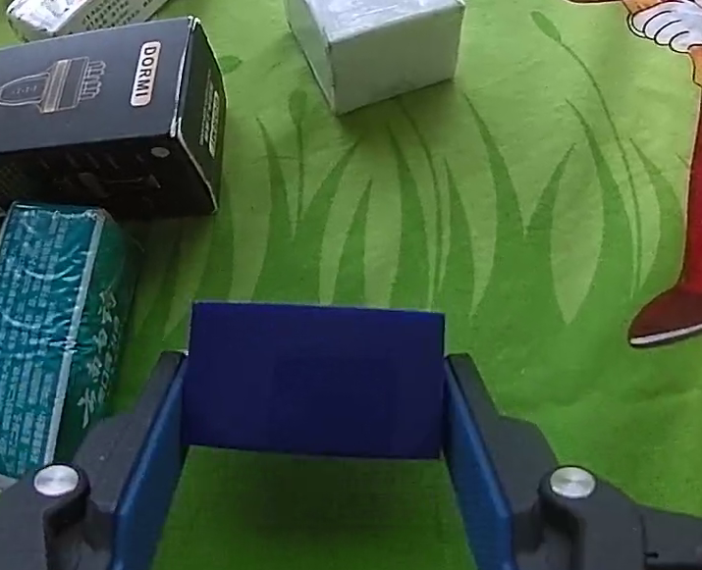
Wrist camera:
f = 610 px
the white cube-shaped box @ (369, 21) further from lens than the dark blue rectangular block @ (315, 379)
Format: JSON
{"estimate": true}
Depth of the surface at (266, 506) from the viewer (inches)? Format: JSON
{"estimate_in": 5.3}
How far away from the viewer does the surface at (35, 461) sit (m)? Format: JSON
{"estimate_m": 0.113}
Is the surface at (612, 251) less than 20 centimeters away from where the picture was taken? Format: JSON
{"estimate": true}
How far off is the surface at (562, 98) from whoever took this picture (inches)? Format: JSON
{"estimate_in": 6.7}
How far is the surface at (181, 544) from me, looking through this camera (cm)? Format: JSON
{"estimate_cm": 13.2}
